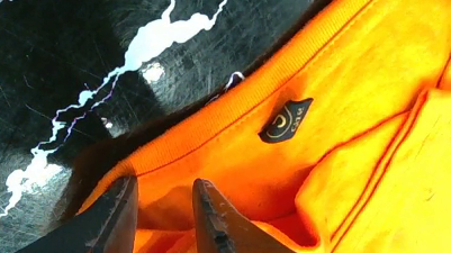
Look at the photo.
Input: Would a small move of the gripper to the camera's right take it farther from the small dark label located at x=283, y=127?
Output: no
Input: Suppose a robot must pull the orange cloth located at x=402, y=168, not push it, so it lines up with the image centre. Which side of the orange cloth located at x=402, y=168 should the gripper hold, right or left?
Output: left
